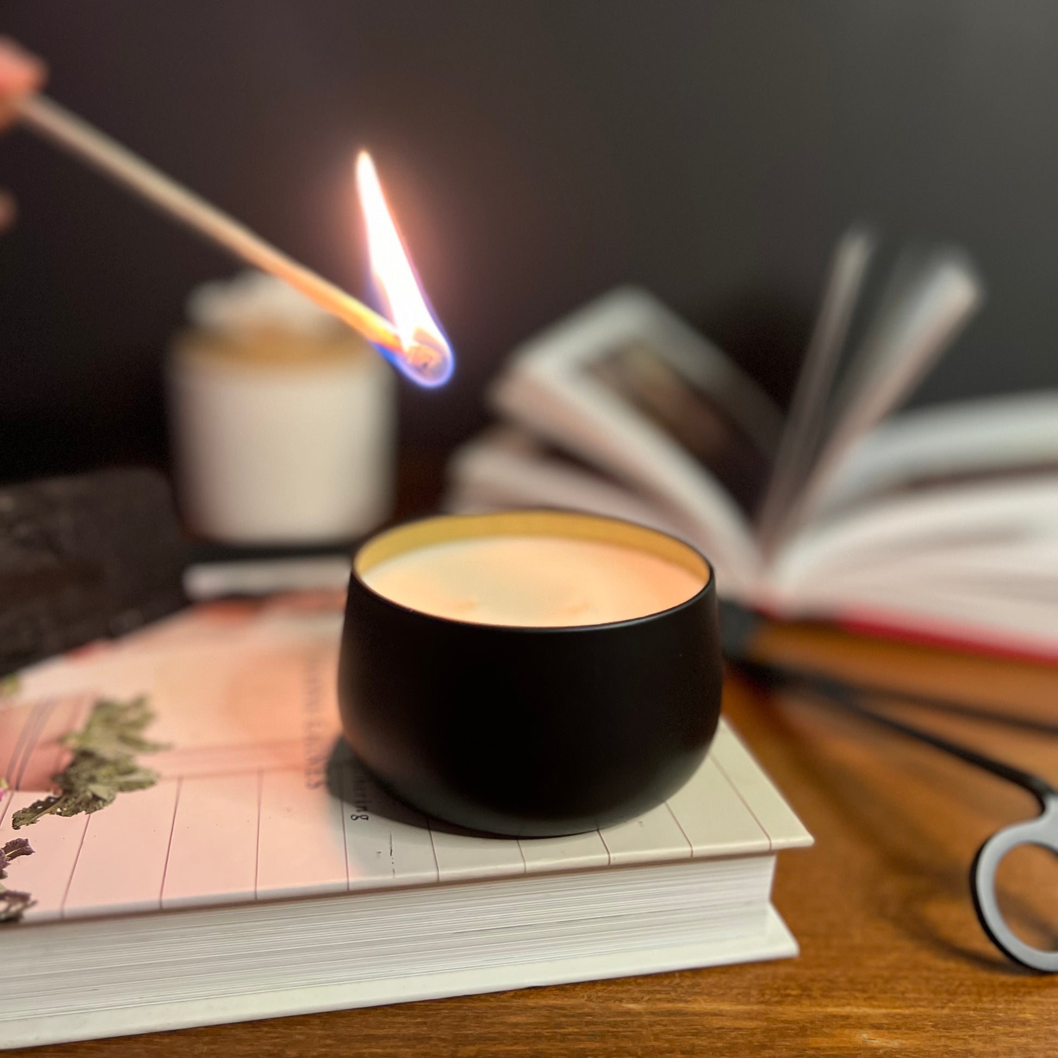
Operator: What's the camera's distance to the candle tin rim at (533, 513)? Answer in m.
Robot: It's 0.365 metres away.
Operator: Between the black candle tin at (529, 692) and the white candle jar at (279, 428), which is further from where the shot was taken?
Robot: I'd go with the white candle jar.
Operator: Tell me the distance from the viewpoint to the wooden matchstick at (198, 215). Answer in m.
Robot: Roughly 0.310 metres.
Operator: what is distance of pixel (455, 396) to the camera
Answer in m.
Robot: It's about 0.609 metres away.
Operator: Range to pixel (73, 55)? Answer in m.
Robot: Depth: 0.523 metres.
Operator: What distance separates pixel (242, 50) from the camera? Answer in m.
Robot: 0.537 metres from the camera.
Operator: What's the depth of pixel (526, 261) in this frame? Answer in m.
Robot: That's 0.594 metres.
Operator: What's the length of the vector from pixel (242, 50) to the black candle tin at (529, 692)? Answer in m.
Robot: It's about 0.321 metres.
